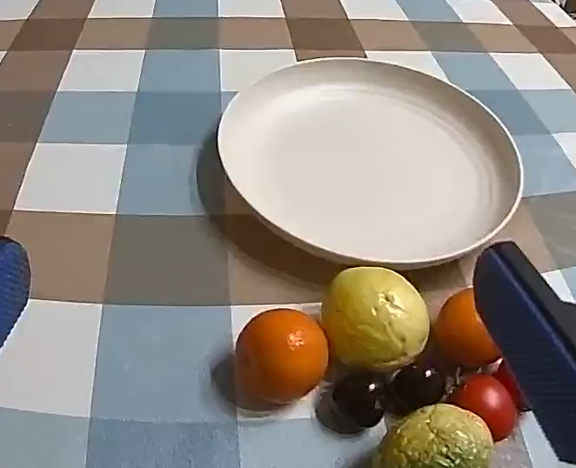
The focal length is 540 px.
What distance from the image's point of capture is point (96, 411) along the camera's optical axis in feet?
0.755

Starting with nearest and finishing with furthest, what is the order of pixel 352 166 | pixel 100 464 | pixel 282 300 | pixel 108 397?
pixel 100 464 → pixel 108 397 → pixel 282 300 → pixel 352 166

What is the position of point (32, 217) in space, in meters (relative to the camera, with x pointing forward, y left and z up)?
(0.300, 0.153, 0.003)

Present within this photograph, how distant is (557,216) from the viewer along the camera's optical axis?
0.338 metres

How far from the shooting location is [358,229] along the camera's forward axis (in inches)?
12.45

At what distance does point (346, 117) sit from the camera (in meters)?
0.383

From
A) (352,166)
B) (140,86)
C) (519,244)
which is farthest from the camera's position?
(140,86)

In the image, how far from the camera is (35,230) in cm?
29.5

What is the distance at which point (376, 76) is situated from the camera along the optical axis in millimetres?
400

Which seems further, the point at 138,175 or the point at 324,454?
the point at 138,175

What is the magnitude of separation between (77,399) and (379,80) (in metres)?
0.310

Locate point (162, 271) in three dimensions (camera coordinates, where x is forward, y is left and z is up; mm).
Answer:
(289, 68, -22)

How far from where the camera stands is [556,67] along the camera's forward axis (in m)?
0.478

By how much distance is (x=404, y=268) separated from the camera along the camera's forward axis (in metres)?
0.276

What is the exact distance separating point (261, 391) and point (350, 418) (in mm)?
41

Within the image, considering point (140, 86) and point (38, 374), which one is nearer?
point (38, 374)

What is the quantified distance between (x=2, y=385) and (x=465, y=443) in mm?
205

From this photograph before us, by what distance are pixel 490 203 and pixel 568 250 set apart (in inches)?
2.51

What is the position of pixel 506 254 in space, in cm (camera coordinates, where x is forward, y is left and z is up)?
(11.0, -4.7, -0.7)

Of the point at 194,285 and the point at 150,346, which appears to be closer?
the point at 150,346

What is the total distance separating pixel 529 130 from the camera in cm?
40.2

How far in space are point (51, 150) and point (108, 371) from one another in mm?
173

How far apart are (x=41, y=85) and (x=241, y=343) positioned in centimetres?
28.8
